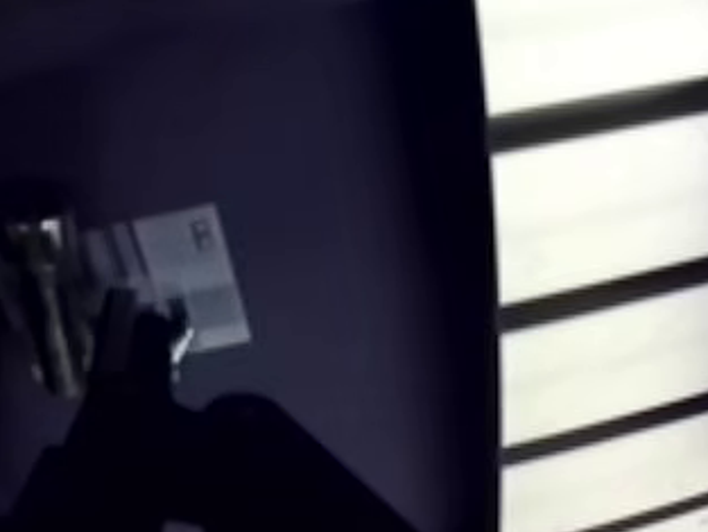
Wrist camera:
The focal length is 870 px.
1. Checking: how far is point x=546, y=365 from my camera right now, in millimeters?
221 millimeters
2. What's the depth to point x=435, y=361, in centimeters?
20.3 centimeters
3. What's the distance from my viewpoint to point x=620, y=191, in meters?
0.195 meters
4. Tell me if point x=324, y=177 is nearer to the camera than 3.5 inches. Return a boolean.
False
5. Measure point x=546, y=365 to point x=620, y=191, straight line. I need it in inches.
2.0 inches
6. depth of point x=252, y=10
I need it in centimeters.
12.7 centimeters
